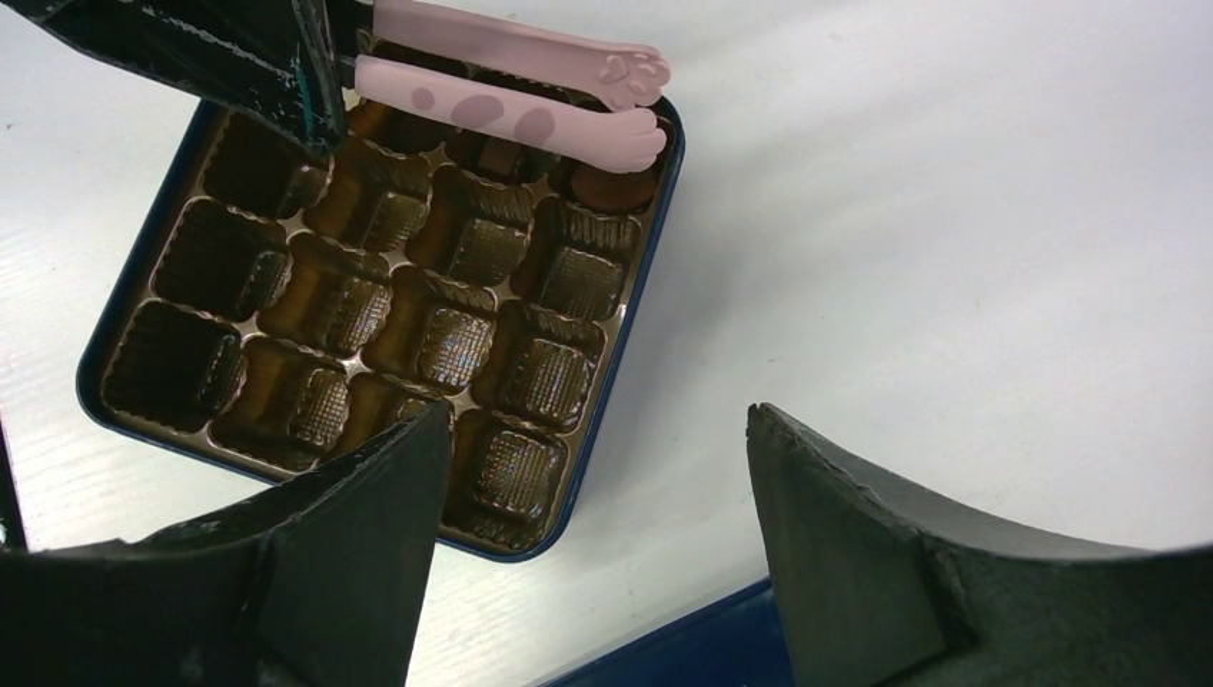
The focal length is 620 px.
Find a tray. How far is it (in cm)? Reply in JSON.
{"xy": [368, 285], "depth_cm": 27.4}
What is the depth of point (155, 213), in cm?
23.1
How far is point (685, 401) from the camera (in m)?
0.272
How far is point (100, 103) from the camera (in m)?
0.301
